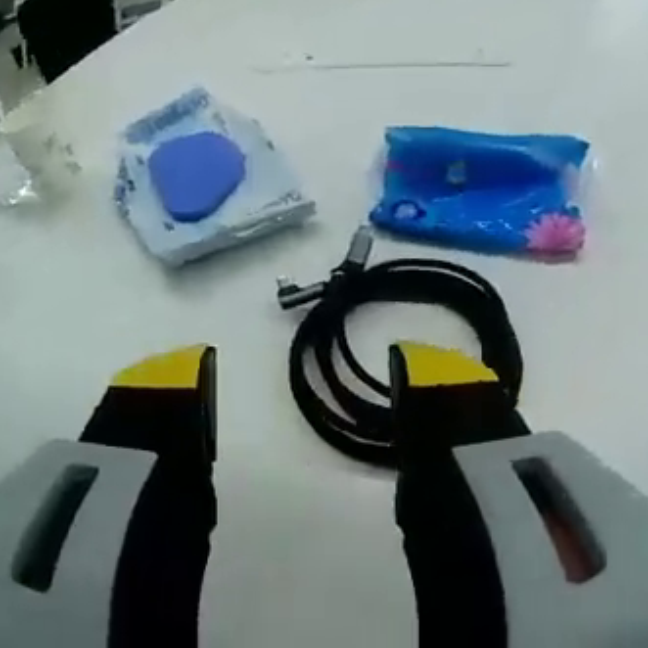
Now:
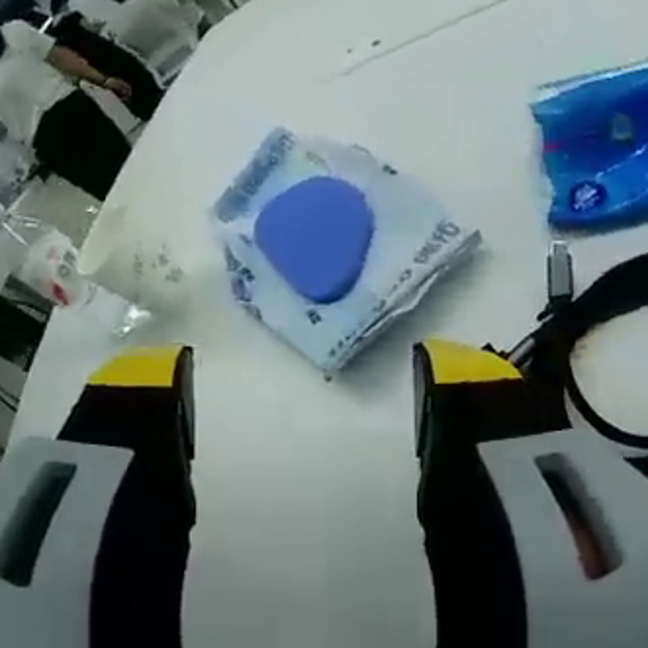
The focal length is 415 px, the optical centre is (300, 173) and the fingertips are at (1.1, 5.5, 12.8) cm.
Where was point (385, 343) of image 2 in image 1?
[220, 259]
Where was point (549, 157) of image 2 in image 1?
[390, 174]
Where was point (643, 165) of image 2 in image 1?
[462, 205]
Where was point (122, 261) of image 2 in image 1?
[38, 135]
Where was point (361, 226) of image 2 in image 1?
[232, 177]
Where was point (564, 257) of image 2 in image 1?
[367, 238]
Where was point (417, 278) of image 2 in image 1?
[254, 220]
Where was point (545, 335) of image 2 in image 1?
[331, 286]
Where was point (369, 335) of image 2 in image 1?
[205, 248]
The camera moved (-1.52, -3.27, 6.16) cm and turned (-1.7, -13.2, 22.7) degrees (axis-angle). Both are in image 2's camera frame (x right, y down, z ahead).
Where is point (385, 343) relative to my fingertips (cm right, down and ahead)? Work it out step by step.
Same point in image 1: (220, 259)
Lens distortion: too large to triangulate
Depth ~ 19.3 cm
Right of the camera ~ 4.3 cm
Down from the camera ~ 8.6 cm
From the fingertips = (right, down, depth) - fingertips = (4.3, 8.6, 19.3) - (1.1, 5.5, 12.8) = (3.2, 3.1, 6.5) cm
If I closed now, would that point be between the fingertips? no
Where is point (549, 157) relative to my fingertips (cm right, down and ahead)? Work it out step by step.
Same point in image 1: (390, 174)
Lens distortion: too large to triangulate
Depth ~ 17.4 cm
Right of the camera ~ 12.0 cm
Down from the camera ~ -0.8 cm
From the fingertips = (right, down, depth) - fingertips = (12.0, -0.8, 17.4) - (1.1, 5.5, 12.8) = (10.9, -6.3, 4.6) cm
If I closed now, would that point be between the fingertips? no
